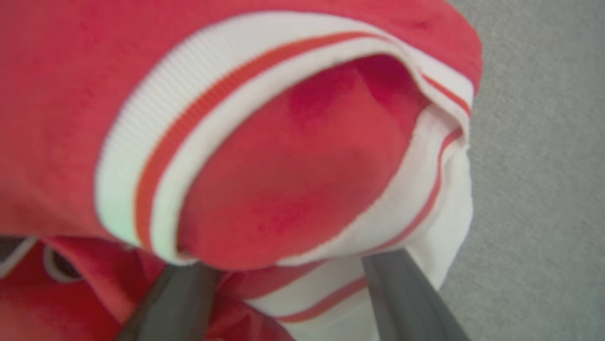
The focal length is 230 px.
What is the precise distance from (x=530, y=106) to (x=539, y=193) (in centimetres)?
4.3

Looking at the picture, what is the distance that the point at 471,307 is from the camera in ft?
0.337

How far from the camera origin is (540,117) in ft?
0.358

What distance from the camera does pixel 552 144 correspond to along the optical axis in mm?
109

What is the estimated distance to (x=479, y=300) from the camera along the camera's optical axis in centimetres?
10.3

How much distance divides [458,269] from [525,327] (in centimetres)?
5.1

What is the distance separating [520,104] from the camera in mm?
108

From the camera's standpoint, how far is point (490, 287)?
0.104m

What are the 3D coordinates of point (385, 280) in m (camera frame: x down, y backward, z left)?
(0.031, -0.061, -0.023)

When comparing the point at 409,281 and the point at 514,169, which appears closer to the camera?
the point at 409,281

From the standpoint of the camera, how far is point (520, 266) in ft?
0.345

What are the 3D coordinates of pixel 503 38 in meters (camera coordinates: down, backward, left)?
(-0.062, -0.109, -0.100)

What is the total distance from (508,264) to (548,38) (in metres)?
0.119

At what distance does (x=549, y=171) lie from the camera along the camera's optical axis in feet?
0.356

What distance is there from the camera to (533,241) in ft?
0.348

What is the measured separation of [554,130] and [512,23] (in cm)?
5.8

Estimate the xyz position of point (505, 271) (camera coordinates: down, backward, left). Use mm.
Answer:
(51, -104, -96)

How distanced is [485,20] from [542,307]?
0.475 ft

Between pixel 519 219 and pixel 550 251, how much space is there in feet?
0.086
